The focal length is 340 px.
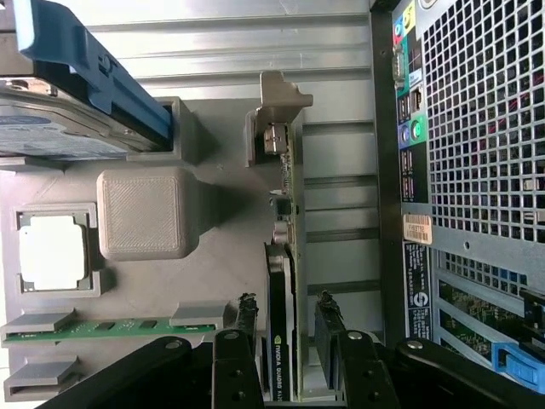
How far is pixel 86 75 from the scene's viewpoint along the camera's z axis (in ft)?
0.332

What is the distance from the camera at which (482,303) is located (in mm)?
167

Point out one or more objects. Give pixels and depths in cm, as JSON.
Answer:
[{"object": "gpu", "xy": [280, 359], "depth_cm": 17.2}]

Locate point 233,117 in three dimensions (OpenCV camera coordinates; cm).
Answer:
(-2.7, -6.6, 24.2)

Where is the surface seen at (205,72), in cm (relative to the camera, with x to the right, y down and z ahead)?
(-4.8, -9.9, 24.5)

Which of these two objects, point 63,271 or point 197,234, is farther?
point 63,271

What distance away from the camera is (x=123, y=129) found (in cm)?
15.1

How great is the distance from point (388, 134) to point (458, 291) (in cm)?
11.0

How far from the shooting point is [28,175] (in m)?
0.235

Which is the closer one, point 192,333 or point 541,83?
point 541,83

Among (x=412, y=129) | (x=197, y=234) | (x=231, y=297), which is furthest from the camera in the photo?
(x=231, y=297)

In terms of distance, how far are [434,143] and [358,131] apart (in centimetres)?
7.1

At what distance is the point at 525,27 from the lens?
0.120 meters

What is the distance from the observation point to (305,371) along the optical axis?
0.252 metres

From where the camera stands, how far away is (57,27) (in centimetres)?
8.7

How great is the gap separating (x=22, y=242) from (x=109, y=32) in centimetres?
16.0

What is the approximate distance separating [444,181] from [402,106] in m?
0.068

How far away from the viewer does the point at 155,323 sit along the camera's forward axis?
0.232 metres
